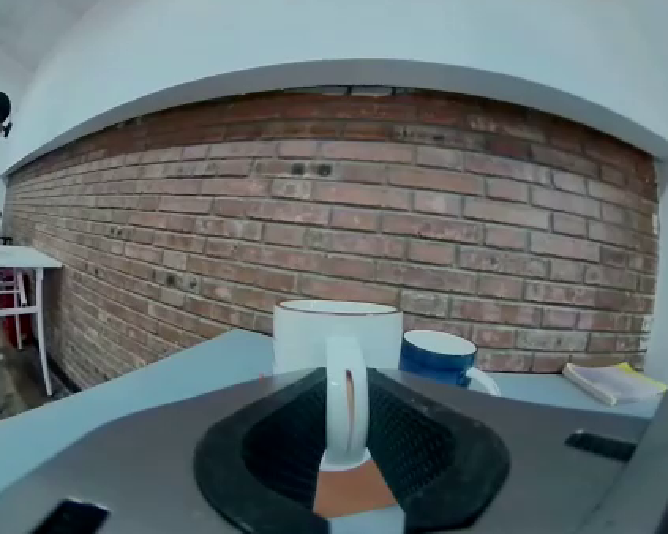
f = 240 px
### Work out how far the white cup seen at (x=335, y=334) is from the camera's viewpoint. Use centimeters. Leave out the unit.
11.8

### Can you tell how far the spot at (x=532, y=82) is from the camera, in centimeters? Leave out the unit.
33.6

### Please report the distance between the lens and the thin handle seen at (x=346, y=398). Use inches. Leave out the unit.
3.7

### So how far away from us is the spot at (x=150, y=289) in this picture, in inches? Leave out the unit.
26.9

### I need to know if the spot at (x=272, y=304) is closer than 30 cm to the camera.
no

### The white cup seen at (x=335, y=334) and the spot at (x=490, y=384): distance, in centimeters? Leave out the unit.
15.6

